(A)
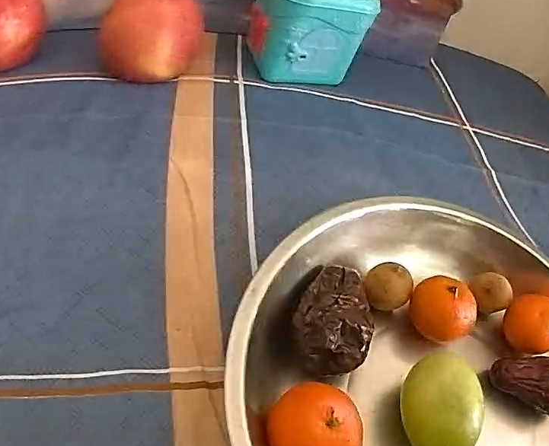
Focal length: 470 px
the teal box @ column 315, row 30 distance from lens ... 0.324m
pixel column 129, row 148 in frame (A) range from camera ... 0.270m
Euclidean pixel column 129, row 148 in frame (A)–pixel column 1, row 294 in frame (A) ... 0.112m
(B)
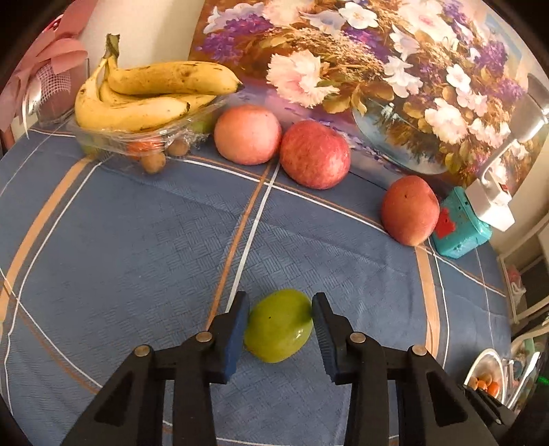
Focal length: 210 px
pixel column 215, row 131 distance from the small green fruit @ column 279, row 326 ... 0.190m
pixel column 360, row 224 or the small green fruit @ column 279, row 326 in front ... the small green fruit @ column 279, row 326
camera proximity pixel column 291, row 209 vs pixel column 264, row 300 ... pixel column 264, row 300
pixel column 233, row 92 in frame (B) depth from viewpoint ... 0.156m
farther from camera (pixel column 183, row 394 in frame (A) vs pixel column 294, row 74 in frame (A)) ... pixel column 294, row 74 in frame (A)
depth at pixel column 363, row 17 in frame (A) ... 0.321m
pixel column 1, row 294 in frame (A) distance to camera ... 0.201m
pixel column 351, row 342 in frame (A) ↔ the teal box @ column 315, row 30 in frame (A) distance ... 0.234m
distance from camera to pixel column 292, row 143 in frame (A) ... 0.301m
